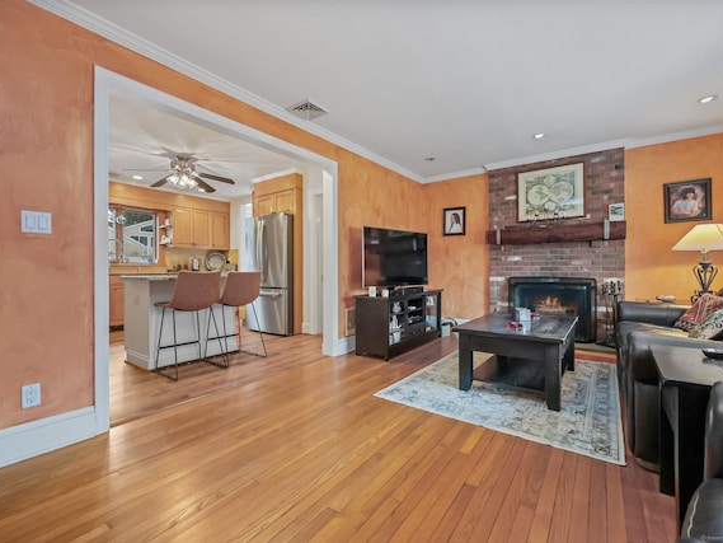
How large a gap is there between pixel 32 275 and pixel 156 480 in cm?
126

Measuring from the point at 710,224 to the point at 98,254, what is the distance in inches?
204

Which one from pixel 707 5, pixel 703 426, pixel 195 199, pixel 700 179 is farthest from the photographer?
pixel 195 199

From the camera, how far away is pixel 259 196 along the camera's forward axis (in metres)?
5.74

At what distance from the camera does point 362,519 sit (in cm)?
132

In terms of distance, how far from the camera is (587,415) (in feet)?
7.17

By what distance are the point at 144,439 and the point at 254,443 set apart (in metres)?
0.65

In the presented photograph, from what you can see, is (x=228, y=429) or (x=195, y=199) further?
(x=195, y=199)

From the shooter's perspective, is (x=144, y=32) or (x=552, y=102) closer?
(x=144, y=32)

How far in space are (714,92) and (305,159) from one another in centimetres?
367

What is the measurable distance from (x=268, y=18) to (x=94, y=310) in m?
2.02

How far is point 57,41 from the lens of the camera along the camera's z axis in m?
1.85

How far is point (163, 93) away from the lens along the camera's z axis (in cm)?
229

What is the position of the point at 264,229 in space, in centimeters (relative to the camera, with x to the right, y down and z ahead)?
(-153, -67, 529)

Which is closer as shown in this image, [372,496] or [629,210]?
[372,496]

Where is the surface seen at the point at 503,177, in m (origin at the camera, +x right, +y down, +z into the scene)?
(2.05, -1.35, 4.81)

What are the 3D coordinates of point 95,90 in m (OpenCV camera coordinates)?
(-1.57, -1.07, 1.97)

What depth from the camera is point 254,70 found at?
2477 mm

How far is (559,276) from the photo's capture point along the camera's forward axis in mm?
4406

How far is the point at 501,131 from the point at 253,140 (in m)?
2.65

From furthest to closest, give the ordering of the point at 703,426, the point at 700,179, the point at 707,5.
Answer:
the point at 700,179 → the point at 707,5 → the point at 703,426

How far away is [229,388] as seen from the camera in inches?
108

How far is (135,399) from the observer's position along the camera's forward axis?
8.18ft
